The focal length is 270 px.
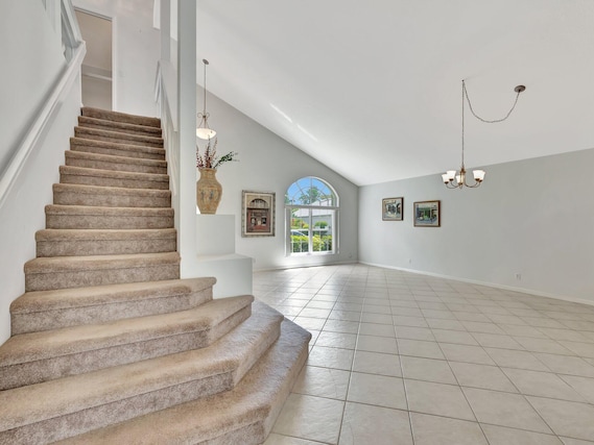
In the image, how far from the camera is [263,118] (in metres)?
6.77

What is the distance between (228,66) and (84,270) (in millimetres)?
5034

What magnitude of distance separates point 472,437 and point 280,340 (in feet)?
4.69

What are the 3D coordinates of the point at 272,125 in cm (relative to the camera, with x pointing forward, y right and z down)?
(693, -58, -246)

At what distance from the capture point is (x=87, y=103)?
6.34 meters

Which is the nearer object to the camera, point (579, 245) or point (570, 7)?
point (570, 7)

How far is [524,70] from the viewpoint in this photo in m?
2.96

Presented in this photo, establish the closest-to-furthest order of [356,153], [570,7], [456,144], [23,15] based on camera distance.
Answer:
[23,15]
[570,7]
[456,144]
[356,153]

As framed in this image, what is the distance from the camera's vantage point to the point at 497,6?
245cm

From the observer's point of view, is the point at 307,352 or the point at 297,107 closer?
the point at 307,352

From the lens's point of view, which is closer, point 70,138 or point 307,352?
point 307,352

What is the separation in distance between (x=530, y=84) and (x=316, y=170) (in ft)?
17.3

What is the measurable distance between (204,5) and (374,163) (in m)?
4.51

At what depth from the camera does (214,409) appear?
1.43 metres

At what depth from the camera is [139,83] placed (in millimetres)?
5825

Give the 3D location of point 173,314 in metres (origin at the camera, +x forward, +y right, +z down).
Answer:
(1.87, -0.82, 0.62)

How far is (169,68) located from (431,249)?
20.0 ft

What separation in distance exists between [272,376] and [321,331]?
127cm

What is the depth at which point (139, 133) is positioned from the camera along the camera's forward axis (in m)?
3.72

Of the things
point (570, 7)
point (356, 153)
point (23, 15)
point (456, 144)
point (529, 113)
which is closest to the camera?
point (23, 15)

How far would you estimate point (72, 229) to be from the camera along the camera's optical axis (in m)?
2.26

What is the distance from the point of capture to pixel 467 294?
14.9 ft

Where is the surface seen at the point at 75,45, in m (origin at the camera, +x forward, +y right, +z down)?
(3.30, -2.57, -2.07)
